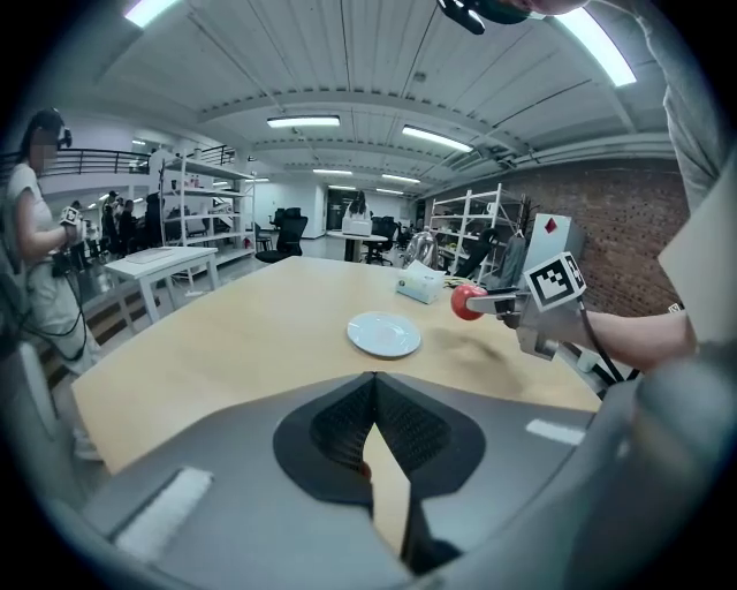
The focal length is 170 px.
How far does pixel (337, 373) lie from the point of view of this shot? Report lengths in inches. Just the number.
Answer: 9.9
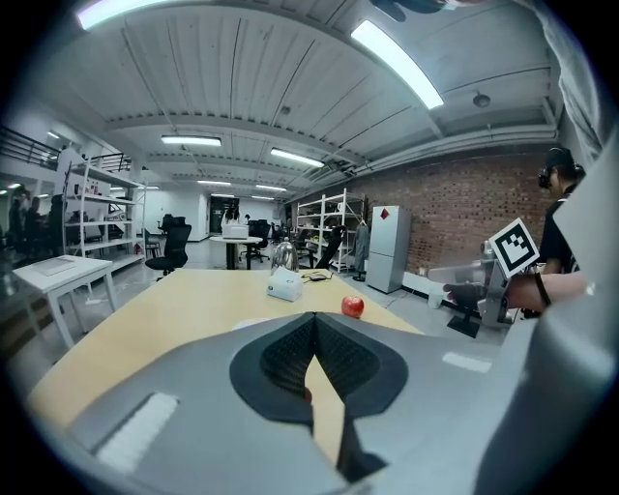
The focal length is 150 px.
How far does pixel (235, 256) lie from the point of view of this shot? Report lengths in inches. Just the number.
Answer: 111.8
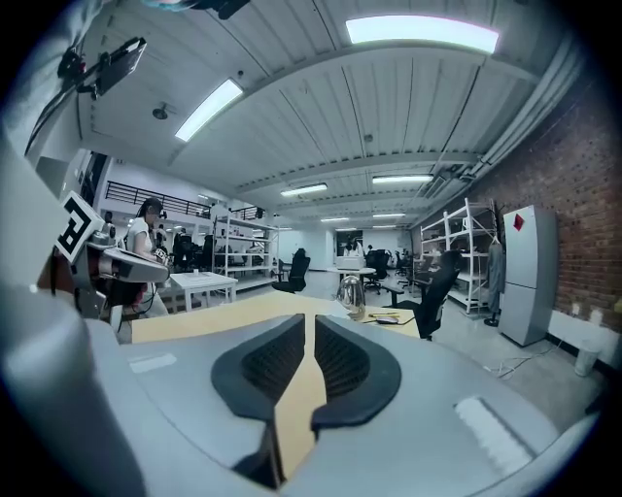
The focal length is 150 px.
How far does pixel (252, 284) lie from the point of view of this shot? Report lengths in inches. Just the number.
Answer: 144.9
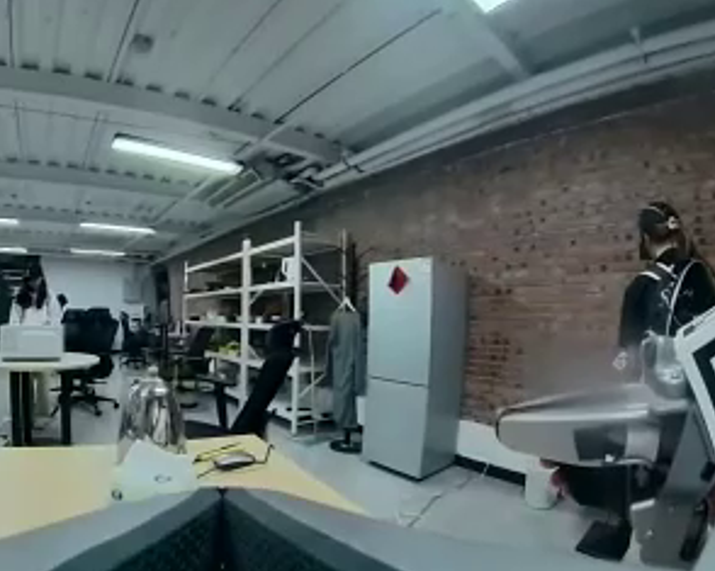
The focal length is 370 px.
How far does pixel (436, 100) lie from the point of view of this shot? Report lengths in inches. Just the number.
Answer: 120.5
